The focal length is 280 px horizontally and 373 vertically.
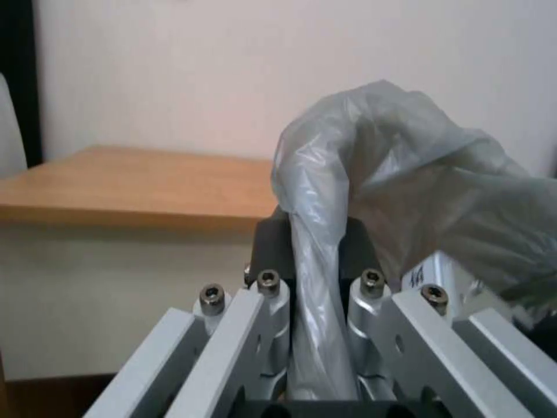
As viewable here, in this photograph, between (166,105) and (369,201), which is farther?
(166,105)

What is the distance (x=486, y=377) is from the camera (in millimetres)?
62

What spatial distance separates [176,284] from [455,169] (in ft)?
0.89

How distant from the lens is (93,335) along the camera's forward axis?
0.30m

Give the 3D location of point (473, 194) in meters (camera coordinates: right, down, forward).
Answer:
(0.096, -0.005, 0.138)

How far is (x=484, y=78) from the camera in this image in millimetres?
686

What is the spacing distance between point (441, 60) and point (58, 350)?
31.47 inches

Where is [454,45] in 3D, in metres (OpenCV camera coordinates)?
(0.407, -0.285, 0.653)

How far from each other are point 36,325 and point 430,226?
361 millimetres

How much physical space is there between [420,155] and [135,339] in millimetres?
311

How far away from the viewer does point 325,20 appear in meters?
0.58

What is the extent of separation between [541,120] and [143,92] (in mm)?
976

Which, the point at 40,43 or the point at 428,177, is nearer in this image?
the point at 428,177

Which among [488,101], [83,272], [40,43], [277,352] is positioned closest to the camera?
[277,352]

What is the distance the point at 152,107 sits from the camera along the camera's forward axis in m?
0.55

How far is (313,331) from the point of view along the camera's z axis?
0.10 meters

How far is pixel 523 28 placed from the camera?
67.7cm

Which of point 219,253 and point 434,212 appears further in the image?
point 219,253

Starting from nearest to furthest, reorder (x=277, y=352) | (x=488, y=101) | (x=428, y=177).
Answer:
(x=277, y=352)
(x=428, y=177)
(x=488, y=101)

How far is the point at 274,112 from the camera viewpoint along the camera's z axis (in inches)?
23.71

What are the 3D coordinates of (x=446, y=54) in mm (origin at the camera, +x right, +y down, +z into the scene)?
(389, -269, 653)

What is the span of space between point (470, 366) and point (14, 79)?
2.157ft

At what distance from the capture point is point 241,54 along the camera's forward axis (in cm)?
56.6
